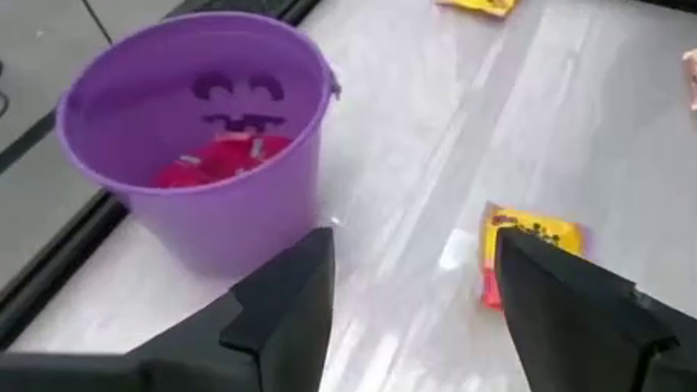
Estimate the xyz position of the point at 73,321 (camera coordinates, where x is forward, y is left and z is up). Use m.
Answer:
(0.325, 0.173, -0.079)

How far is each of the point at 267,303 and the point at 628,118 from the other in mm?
421

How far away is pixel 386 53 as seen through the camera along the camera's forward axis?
0.467 m

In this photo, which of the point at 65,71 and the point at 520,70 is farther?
the point at 65,71

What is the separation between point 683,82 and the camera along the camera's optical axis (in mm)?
425

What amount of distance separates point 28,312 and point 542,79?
43.0cm

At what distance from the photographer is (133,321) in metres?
0.323

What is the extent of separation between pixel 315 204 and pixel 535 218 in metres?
0.154

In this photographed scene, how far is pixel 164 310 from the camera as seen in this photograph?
1.071 feet

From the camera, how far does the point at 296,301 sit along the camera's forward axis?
0.241 feet

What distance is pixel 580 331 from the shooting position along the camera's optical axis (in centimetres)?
7.3

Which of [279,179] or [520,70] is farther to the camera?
[520,70]

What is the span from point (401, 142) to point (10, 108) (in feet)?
5.842

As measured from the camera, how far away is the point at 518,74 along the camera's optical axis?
17.38 inches

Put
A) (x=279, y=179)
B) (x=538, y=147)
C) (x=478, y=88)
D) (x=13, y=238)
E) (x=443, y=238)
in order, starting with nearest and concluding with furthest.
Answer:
(x=279, y=179)
(x=443, y=238)
(x=538, y=147)
(x=478, y=88)
(x=13, y=238)

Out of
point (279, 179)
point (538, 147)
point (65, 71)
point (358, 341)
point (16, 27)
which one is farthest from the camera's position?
point (16, 27)

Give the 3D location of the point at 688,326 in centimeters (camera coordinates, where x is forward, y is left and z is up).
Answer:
(6.3, -4.4, -1.7)

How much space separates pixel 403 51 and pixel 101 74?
0.269 meters

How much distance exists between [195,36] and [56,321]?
7.94 inches

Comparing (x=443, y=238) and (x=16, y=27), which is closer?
(x=443, y=238)

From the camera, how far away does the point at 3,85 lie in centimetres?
178.2

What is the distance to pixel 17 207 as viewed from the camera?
1454 mm

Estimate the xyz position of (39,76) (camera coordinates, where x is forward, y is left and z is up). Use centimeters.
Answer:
(180.2, 110.2, 42.8)
